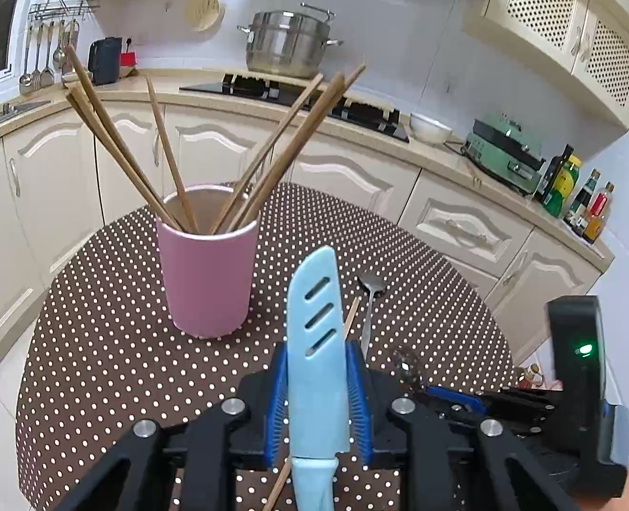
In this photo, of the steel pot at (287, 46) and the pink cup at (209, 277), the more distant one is the steel pot.
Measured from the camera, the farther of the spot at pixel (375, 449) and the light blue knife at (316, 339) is the light blue knife at (316, 339).
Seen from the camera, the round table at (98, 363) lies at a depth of 19 cm.
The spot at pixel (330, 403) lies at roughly 11 cm from the camera.
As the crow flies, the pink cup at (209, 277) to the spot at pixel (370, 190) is 67 cm.
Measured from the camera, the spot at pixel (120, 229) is 33 cm away.
